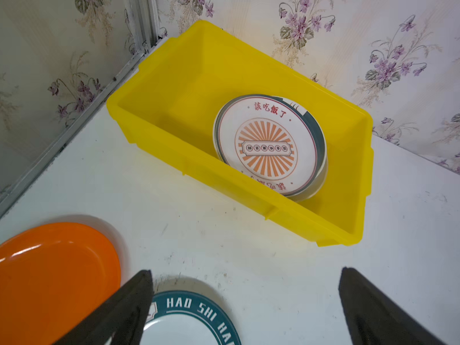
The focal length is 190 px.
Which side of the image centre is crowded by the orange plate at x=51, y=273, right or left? left
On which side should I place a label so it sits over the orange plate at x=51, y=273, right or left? left
